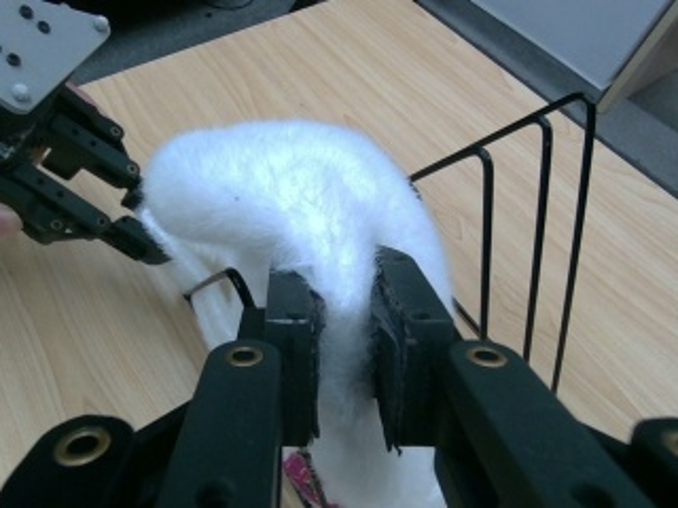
From where this photo was taken, how far away is the point at (297, 316) in m? A rough figure will do. Number only. Answer: 0.08
How far are the point at (668, 94) and the point at (670, 174) from each other in m? A rough figure will do. Number only. Answer: 0.35
The point at (670, 174) and the point at (433, 312): which one is nearer to the camera? Answer: point at (433, 312)
Say which is more distant from the camera: the point at (668, 94) or the point at (100, 172). Answer: point at (668, 94)
How far into the scene is the point at (583, 53), counting from the camera in m? A rough figure will do. Number only. Answer: 1.33
How far off is the point at (390, 113) from whoever took this picture in m? A rough figure will do. Number only. Answer: 0.43
If I drew a straight line from the point at (583, 53) to the point at (100, 172), how long would it be in m? A rough figure will do. Number only. Answer: 1.45
